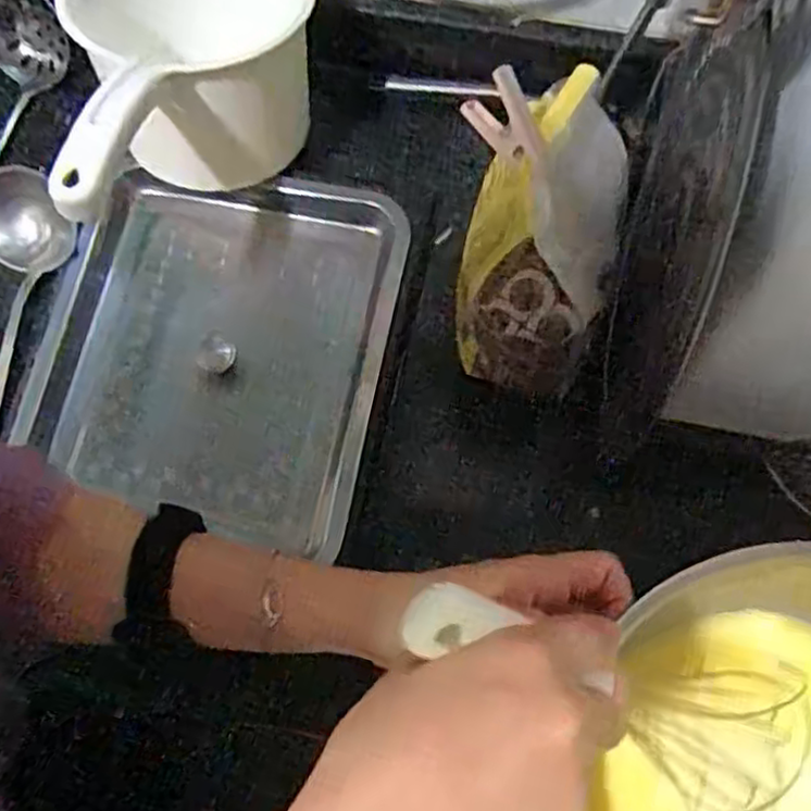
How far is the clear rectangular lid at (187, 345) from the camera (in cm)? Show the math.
Opposite edges: (302, 180), (220, 536)
True size ≈ 26.9 cm
Apparent size = √((302 − 220)² + (536 − 180)²) = 365 px
Focal length ≈ 740 px
Distance from the camera = focal length × true size ÷ apparent size = 740 × 26.9 ÷ 365 = 54.5 cm
